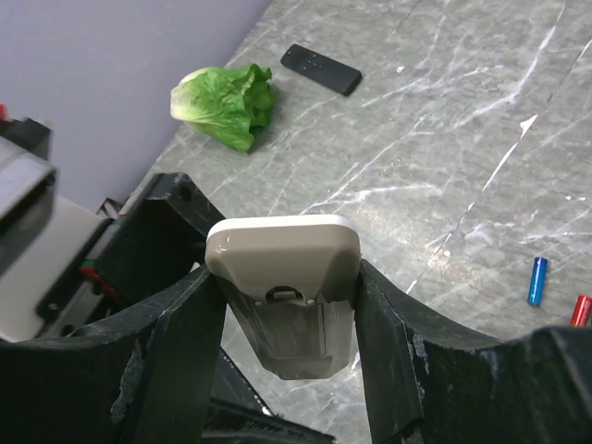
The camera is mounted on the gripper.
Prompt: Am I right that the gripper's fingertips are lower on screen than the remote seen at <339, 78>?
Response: Yes

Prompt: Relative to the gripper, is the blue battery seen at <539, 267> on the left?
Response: No

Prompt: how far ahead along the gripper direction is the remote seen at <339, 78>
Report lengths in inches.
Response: 15.7 in

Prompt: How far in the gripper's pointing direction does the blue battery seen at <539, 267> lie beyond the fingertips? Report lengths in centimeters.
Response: 9.7 cm

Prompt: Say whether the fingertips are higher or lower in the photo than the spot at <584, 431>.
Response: Higher

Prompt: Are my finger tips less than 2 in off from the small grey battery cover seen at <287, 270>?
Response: Yes

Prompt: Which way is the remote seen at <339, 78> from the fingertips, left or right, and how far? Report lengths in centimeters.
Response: 5.4 cm to the right

